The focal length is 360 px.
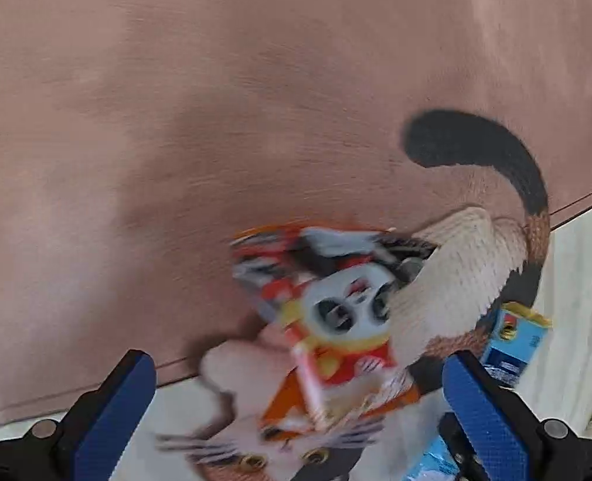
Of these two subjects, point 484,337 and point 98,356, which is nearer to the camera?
point 98,356

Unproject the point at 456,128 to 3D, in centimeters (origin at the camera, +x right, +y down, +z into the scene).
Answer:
(8.0, -5.6, 15.9)

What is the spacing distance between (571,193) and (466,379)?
185mm

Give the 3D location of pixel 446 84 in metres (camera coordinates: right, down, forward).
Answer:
(0.073, -0.076, 0.152)

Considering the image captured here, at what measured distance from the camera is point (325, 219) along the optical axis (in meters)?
0.15

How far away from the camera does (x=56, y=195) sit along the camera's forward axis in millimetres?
121

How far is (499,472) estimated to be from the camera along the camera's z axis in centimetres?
6.7

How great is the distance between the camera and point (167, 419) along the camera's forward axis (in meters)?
0.16

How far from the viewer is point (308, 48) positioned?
0.13 meters

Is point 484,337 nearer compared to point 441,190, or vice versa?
point 441,190

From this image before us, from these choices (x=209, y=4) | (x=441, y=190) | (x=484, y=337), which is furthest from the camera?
(x=484, y=337)

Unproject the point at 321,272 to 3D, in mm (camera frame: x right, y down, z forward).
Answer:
(10, 13, 142)

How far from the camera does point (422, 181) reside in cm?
16.0

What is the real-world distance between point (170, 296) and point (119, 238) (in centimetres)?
3.2

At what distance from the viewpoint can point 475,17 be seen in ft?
0.48

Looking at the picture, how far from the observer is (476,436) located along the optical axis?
0.08 meters

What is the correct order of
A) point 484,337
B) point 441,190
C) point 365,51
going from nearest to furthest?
point 365,51, point 441,190, point 484,337

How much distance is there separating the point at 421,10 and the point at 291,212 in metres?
0.12

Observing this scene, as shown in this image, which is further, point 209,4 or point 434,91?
point 434,91

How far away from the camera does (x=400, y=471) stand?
213mm

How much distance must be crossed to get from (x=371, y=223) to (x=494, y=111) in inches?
3.78

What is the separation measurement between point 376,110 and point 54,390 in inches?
7.99

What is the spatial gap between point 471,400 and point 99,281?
0.14 m
